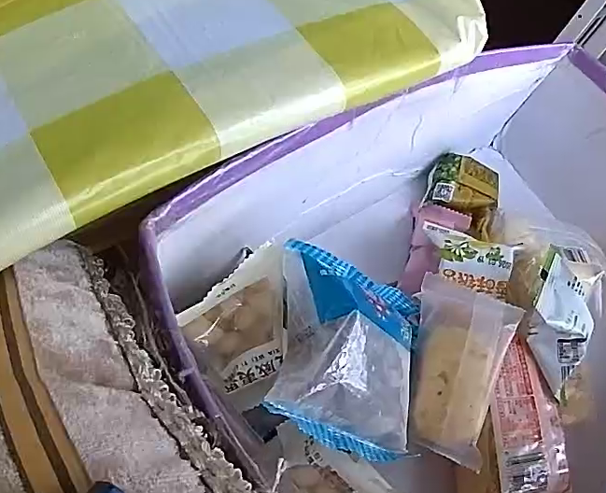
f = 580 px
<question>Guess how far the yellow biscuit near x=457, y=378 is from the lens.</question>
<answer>10.9 inches</answer>
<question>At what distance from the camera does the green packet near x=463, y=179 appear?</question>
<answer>14.3 inches</answer>
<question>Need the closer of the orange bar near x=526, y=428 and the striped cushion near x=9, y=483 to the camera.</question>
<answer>the striped cushion</answer>
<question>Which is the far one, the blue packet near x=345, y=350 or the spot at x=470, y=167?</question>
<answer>the spot at x=470, y=167</answer>
